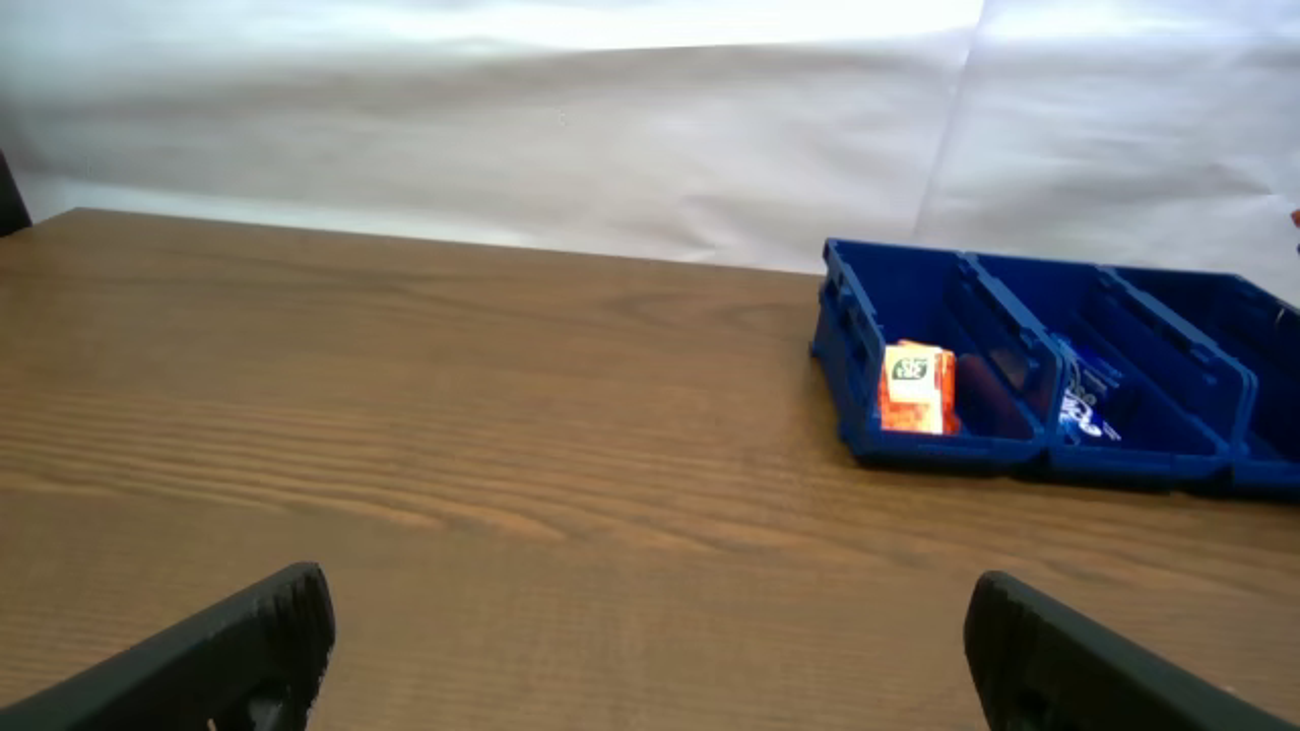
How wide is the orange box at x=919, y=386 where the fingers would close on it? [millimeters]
Approximately 42 millimeters.
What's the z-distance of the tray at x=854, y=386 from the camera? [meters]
Approximately 0.386 meters.
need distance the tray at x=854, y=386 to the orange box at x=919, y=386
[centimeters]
Approximately 3.6 centimeters.
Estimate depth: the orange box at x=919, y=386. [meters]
Approximately 0.377 meters.
